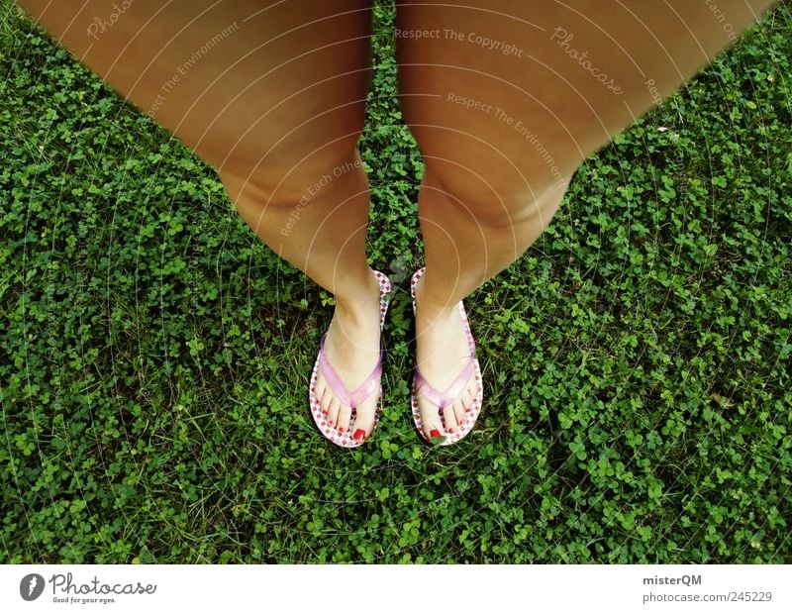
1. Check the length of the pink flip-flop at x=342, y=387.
About 240 mm
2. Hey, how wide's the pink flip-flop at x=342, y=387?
About 98 mm
